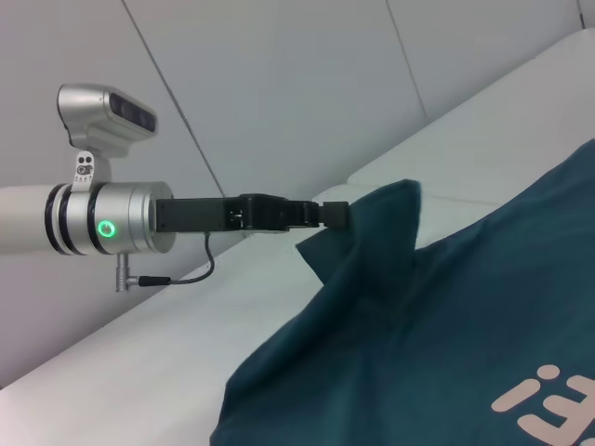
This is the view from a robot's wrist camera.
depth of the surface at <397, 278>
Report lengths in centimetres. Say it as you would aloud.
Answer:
fifty centimetres
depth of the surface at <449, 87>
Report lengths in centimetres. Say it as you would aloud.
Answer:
ninety-nine centimetres
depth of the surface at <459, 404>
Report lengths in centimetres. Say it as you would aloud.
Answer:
thirty-seven centimetres
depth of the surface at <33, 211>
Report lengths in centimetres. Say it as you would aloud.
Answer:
forty centimetres
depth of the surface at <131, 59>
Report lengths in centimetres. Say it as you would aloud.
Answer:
seventy-six centimetres
